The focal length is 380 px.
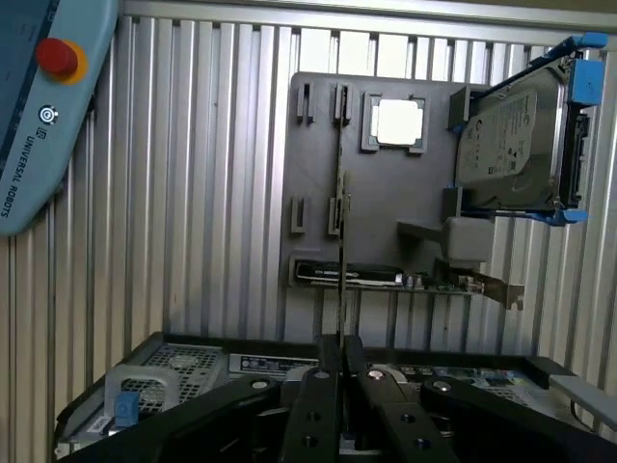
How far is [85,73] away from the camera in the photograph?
13.09 inches

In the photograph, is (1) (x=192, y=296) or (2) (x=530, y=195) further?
(1) (x=192, y=296)

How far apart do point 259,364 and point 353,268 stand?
148mm

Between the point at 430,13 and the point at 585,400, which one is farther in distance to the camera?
the point at 430,13

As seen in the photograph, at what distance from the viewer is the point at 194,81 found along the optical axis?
1.254ft

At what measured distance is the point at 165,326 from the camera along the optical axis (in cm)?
39.3

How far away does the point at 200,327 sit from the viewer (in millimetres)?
395

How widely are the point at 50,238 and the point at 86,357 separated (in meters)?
0.13

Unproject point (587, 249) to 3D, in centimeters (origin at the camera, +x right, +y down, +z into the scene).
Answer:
(30.2, 1.4, 40.4)

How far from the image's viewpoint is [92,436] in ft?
0.78

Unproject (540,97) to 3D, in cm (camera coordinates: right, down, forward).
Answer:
(15.9, -9.4, 25.6)

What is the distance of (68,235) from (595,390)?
0.51m

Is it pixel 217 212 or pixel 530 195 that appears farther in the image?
pixel 217 212

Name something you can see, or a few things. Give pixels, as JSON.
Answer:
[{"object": "ram", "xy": [340, 241]}]

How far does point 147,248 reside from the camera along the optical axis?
387 mm

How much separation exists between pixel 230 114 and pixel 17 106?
18.8 cm

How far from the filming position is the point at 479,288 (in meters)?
0.32

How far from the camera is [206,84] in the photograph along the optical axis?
380 mm
